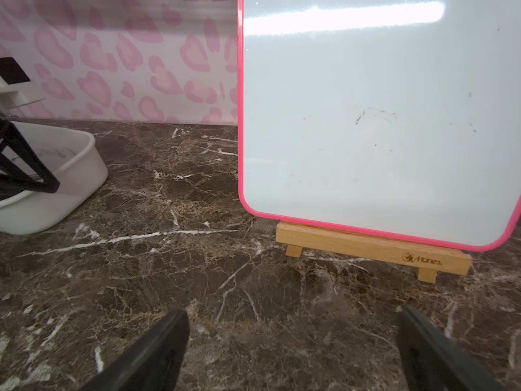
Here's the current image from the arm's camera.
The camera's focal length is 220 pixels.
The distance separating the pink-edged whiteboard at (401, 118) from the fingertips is 7.4 inches.
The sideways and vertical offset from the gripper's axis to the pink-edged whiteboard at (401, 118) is 4.0 inches right and 2.3 inches up.
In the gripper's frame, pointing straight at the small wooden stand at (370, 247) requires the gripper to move down.
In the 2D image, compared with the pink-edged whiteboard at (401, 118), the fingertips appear lower.
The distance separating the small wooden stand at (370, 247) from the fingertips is 5.9 inches.
